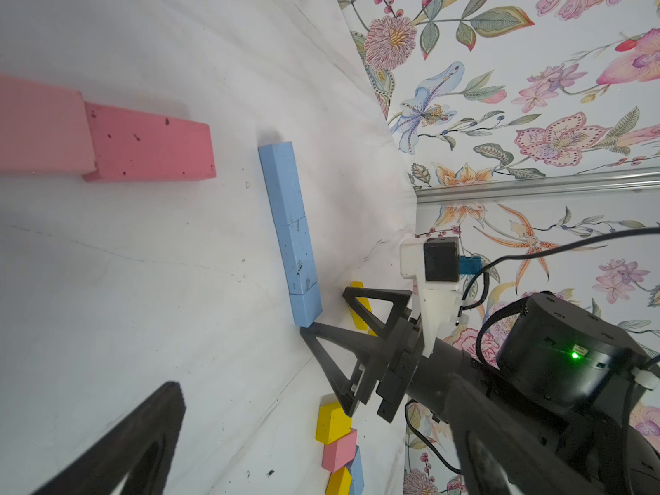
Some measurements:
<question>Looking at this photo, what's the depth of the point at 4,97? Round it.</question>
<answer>3 inches</answer>
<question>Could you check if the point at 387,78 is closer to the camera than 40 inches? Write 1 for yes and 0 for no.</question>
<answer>1</answer>
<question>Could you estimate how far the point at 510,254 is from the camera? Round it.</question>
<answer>29 inches</answer>
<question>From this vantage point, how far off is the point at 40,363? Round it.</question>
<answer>4 inches</answer>
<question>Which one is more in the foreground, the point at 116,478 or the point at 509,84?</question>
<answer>The point at 116,478</answer>
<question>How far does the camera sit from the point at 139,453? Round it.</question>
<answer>3 inches</answer>
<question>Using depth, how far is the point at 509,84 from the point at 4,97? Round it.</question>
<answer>25 inches</answer>
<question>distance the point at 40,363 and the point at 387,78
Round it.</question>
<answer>23 inches</answer>
